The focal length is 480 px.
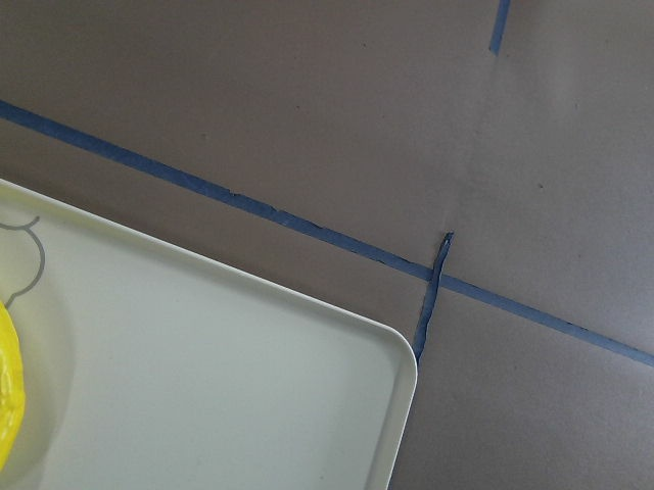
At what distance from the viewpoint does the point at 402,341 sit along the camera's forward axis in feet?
1.127

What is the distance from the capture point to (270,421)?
12.33 inches

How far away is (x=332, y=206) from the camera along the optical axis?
0.347 m

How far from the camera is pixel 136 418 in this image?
0.941 feet

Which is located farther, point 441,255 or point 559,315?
point 559,315

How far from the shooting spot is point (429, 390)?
0.357m

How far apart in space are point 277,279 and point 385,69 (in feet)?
0.613

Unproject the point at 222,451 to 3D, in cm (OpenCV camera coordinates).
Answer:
(-6.7, 13.0, 30.1)

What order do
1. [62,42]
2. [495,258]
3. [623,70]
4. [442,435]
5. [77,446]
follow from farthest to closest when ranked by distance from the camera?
[623,70] > [495,258] > [442,435] > [62,42] > [77,446]

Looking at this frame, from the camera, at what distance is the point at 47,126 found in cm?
29.0

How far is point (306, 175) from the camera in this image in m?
0.342

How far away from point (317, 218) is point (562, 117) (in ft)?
0.848

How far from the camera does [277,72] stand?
34.4 cm

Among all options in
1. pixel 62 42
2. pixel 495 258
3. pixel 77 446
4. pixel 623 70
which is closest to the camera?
pixel 77 446

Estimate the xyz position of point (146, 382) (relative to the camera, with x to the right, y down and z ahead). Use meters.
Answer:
(-0.111, 0.083, 0.291)

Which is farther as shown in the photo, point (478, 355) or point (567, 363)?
point (567, 363)

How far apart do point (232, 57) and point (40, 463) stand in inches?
11.08

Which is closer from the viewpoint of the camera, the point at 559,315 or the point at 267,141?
the point at 267,141

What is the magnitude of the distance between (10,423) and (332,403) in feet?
0.618

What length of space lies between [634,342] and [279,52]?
0.399m

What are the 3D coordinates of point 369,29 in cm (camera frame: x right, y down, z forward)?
(3.3, -17.2, 37.3)

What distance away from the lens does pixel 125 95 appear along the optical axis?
1.005ft
